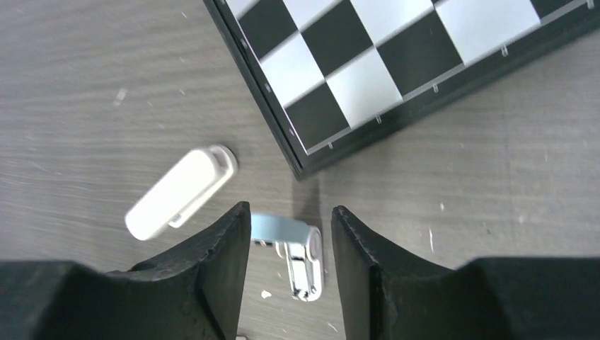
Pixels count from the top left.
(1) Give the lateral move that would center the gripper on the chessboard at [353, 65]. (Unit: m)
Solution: Right by 0.038 metres.
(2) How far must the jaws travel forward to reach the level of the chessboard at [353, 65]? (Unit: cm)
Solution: Approx. 8.8 centimetres.
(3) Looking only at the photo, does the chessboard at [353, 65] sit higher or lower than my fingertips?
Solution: Higher.
